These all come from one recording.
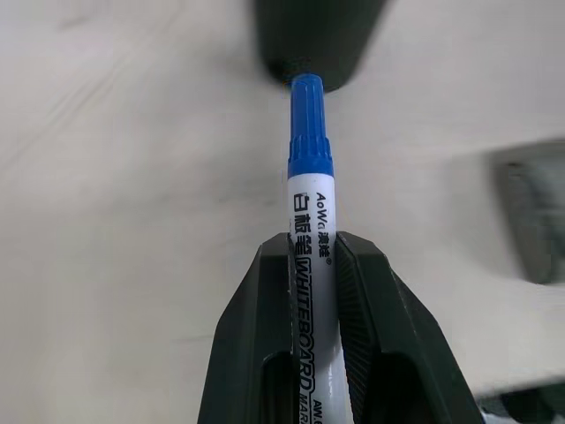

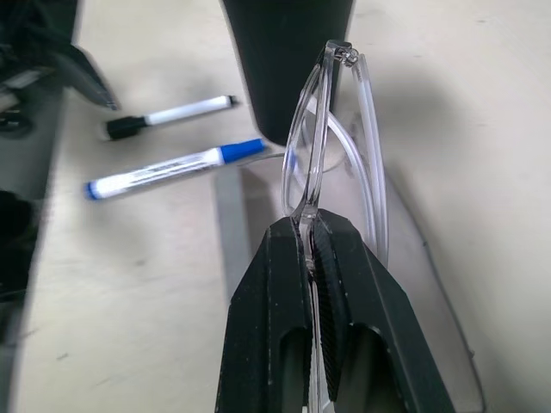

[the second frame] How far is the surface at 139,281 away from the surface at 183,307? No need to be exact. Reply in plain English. The 3D distance between the surface at 139,281 and the surface at 183,307 comes to 0.04m.
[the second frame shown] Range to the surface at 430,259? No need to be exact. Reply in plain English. As far as I can tell, the surface at 430,259 is 0.20m from the camera.
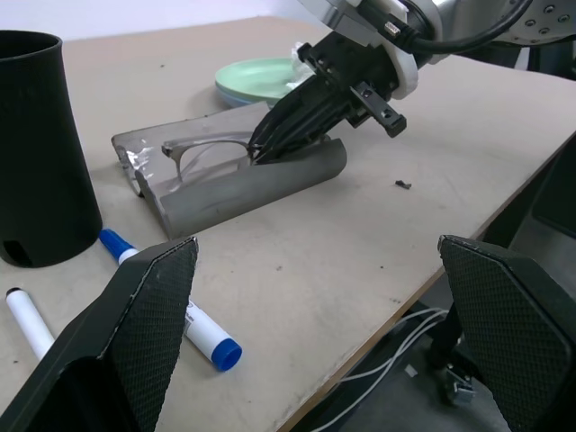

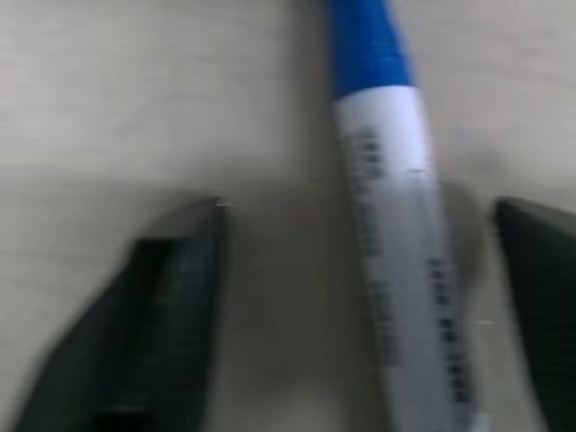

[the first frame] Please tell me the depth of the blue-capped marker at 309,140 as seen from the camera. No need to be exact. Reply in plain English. The estimated depth of the blue-capped marker at 309,140 from the camera is 0.10m.
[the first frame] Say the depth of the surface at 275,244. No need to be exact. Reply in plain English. From where the picture was taken, the surface at 275,244 is about 0.09m away.
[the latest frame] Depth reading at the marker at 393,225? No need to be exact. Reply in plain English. The z-distance from the camera to the marker at 393,225 is 0.09m.
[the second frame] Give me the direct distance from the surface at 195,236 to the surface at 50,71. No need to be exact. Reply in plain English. distance from the surface at 195,236 to the surface at 50,71 is roughly 0.13m
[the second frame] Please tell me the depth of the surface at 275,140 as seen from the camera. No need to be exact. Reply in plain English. The camera is separated from the surface at 275,140 by 0.26m.
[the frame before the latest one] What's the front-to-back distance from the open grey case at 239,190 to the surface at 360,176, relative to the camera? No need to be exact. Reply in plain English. Along the optical axis, the surface at 360,176 is offset behind the open grey case at 239,190 by 0.05m.
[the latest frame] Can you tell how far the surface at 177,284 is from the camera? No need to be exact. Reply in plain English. Along the camera's viewing axis, the surface at 177,284 is 0.08m out.
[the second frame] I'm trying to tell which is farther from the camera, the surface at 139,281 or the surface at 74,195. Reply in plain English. Of the pair the surface at 139,281 and the surface at 74,195, the one farther out is the surface at 74,195.
